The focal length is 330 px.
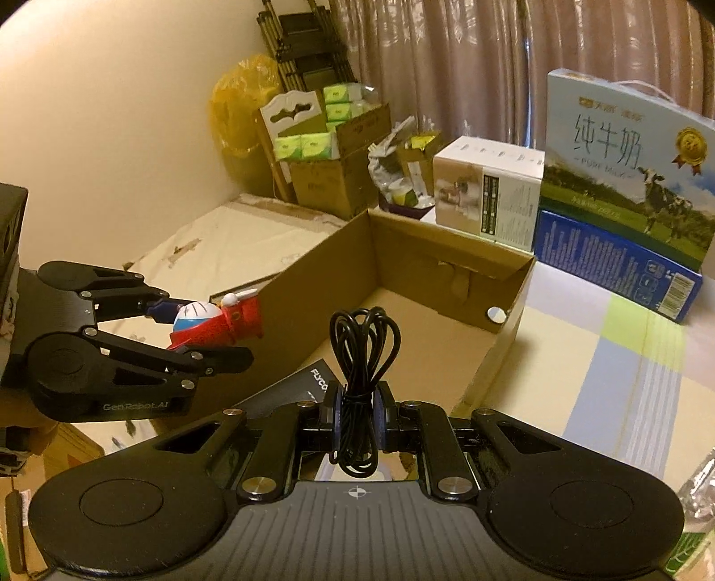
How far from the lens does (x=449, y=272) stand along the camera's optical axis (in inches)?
14.57

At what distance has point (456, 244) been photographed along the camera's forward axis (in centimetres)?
33.7

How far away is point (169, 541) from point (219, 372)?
0.16m

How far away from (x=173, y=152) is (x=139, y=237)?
42.2 cm

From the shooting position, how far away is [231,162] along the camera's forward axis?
1.44 meters

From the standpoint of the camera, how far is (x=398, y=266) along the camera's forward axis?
426mm

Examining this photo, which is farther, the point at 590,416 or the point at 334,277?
the point at 334,277

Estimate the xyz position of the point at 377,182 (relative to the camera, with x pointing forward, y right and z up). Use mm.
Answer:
(1108, 76, 444)

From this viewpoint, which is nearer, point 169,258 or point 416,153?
point 416,153

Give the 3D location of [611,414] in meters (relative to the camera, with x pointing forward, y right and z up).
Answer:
(0.278, 0.285, -0.117)

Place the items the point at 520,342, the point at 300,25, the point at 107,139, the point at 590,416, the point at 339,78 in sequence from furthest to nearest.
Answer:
the point at 339,78 > the point at 300,25 > the point at 107,139 > the point at 520,342 > the point at 590,416

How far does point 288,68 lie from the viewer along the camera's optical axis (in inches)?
51.30

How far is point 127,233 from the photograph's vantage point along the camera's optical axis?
1.23 meters

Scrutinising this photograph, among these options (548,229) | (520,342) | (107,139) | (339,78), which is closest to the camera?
(520,342)

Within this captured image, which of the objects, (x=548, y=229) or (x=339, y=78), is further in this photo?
(x=339, y=78)

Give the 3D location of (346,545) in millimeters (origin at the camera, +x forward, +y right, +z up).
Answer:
(43, -1, -37)

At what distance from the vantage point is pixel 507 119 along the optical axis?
1.19 meters

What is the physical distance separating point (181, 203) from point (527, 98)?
1619 mm

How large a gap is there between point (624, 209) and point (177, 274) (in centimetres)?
134.5

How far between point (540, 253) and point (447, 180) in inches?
7.42

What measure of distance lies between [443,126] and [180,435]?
1728mm

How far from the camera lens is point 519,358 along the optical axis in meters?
0.36

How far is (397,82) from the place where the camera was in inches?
55.73
